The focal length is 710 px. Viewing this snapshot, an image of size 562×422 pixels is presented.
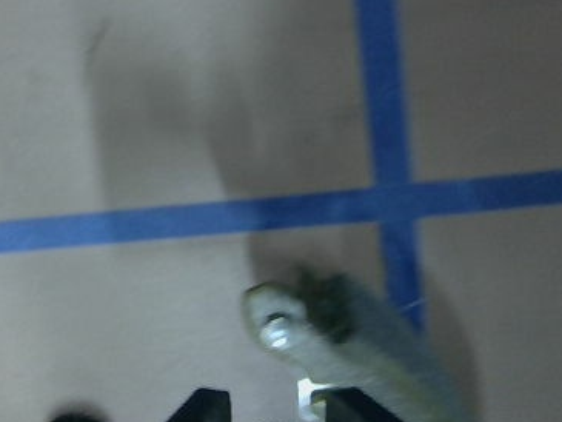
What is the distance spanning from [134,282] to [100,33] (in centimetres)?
7.0

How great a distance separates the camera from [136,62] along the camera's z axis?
0.171 meters

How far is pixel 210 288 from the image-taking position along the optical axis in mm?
198

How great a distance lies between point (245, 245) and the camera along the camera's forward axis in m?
0.193

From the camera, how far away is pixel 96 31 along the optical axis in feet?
0.548

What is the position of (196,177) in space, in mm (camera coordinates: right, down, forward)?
(-22, -9, 184)

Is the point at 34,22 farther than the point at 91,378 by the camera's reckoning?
No

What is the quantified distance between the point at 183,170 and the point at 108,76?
3.1 centimetres

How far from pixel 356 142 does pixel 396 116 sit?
0.012m

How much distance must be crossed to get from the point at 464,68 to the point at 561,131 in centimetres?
3.0

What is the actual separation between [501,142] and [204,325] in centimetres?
9.4

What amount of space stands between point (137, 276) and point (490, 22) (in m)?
0.112

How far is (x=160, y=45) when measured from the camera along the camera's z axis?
0.554 ft

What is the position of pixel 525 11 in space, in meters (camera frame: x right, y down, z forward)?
(0.056, -0.046, 0.168)

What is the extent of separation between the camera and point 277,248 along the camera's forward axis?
0.193 meters

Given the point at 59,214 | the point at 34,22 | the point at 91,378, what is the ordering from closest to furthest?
the point at 34,22, the point at 59,214, the point at 91,378

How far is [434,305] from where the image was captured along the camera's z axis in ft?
0.659

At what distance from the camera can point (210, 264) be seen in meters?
0.195

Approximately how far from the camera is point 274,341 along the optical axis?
0.198 meters

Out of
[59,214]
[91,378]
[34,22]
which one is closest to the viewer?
[34,22]

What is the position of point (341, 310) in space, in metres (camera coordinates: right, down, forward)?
(0.016, 0.026, 0.196)

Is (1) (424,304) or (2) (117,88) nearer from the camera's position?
(2) (117,88)

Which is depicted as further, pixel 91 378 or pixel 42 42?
pixel 91 378
